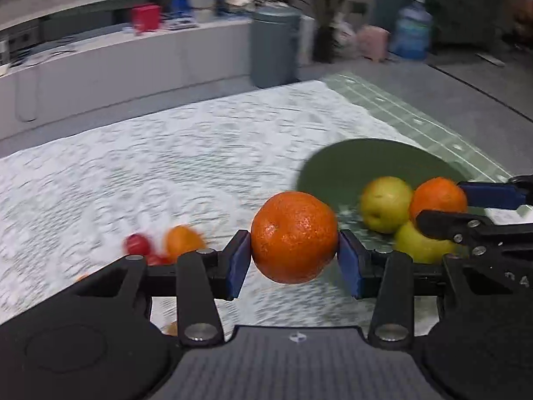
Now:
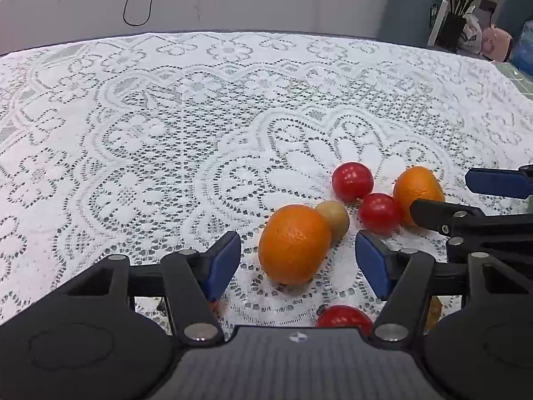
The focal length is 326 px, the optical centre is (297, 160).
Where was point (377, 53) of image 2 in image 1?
[192, 117]
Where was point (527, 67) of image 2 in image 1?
[411, 54]
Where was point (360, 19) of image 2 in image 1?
[229, 60]
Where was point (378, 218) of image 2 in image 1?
hidden
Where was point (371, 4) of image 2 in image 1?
[236, 42]
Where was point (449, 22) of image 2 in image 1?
[321, 36]
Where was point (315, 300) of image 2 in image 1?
hidden
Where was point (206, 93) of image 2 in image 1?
[54, 199]
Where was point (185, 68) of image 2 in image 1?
[41, 180]
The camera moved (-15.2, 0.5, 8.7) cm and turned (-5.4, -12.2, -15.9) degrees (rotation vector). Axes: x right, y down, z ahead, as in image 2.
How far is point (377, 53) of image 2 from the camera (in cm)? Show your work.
In image 1: (192, 117)
Lens distortion: too large to triangulate
Depth by eye ≈ 46.1 cm
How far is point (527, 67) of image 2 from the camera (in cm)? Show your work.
In image 1: (411, 54)
Lens distortion: too large to triangulate
Depth by eye ≈ 186.0 cm
